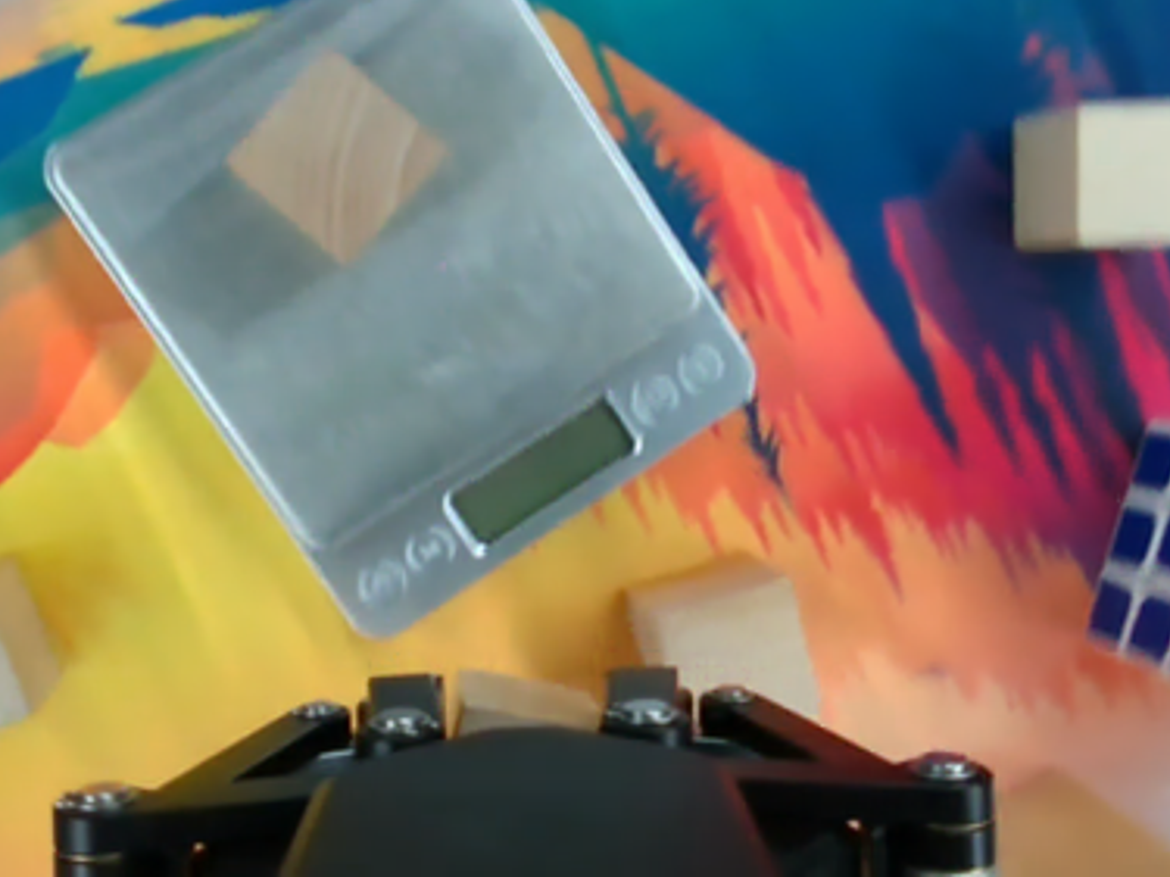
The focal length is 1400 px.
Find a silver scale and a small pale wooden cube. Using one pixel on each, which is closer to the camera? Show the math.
Silver scale: at (357, 204), depth ≈ 26.6 cm
Small pale wooden cube: at (719, 625), depth ≈ 29.9 cm
Comparison: 26.6 < 29.9
Closer: silver scale
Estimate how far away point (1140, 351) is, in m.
0.338
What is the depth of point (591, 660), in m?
0.324
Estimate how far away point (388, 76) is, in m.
0.299
